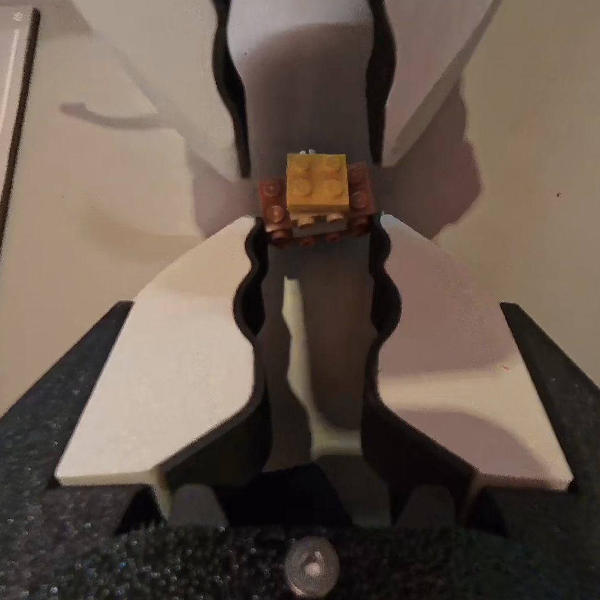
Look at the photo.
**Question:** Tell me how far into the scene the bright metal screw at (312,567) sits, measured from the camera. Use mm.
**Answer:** 54mm

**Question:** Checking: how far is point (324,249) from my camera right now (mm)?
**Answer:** 155mm

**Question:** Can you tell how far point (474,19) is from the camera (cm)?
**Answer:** 7.6cm

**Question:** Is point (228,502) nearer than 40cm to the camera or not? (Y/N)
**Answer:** Y

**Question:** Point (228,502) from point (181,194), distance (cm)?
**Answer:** 10.3cm

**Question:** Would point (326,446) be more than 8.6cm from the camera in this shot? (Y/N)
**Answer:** Y

